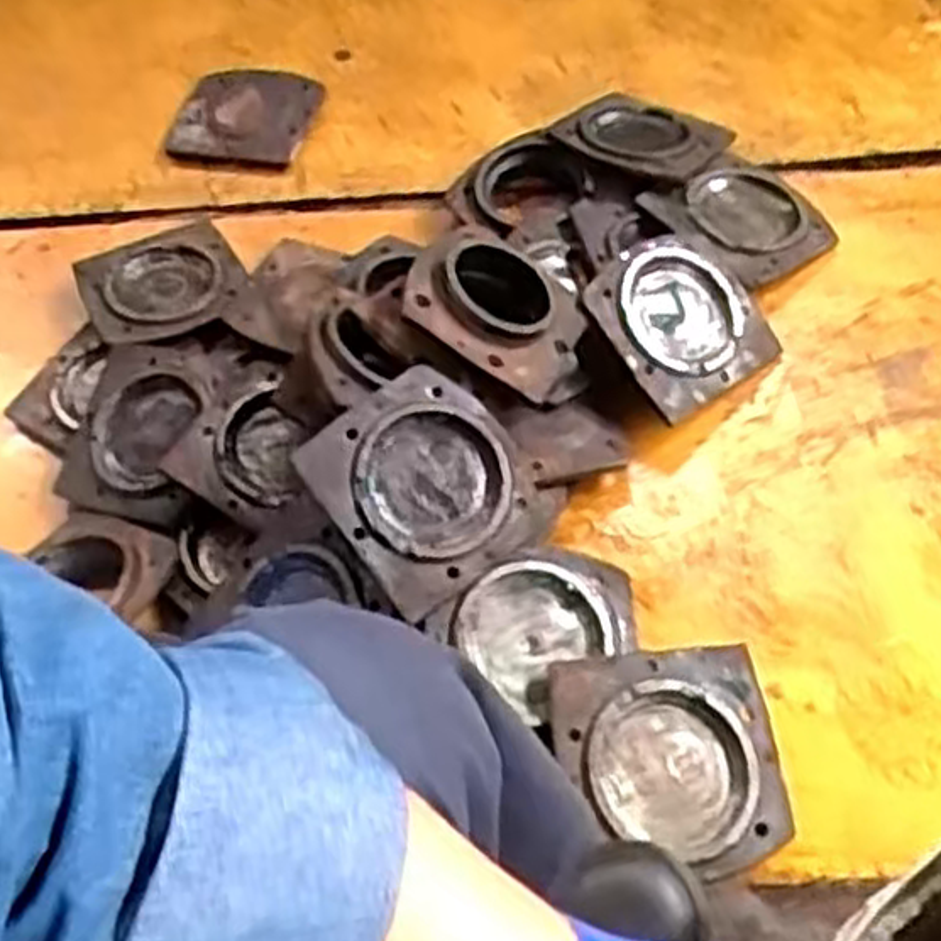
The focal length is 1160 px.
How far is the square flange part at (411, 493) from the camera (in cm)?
93.0
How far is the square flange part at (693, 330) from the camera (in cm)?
114.5
